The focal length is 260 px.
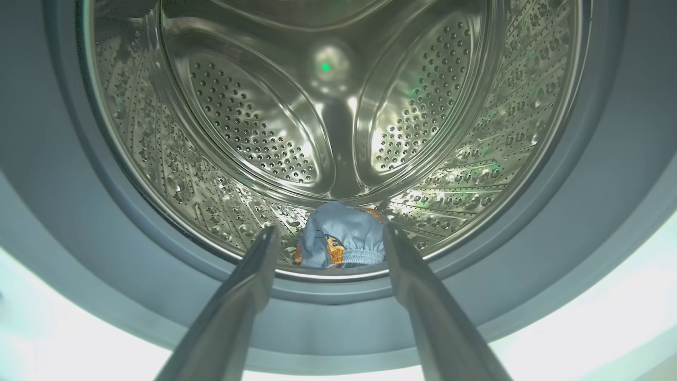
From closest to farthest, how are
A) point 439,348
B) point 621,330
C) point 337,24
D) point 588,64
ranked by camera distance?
point 439,348, point 588,64, point 621,330, point 337,24

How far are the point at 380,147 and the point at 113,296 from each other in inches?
15.15

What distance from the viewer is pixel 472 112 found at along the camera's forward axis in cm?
41.9

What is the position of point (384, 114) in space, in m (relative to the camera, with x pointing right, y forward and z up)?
(0.076, 0.420, 0.112)

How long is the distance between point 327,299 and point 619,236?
0.632 feet

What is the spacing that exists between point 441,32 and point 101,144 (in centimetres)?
41.2

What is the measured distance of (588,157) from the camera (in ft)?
0.469

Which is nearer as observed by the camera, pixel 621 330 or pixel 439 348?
pixel 439 348

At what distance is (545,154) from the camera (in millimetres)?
170

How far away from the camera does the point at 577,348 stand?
188mm

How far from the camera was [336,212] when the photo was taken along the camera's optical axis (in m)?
0.332

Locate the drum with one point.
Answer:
[264, 133]

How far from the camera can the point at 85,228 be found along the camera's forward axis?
12.9 cm

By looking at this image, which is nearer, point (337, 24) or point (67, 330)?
point (67, 330)

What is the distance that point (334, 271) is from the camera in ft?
0.850

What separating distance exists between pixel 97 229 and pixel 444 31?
0.440m

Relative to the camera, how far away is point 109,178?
0.151m

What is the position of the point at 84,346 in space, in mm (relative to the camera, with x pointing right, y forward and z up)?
(-158, 155, -102)
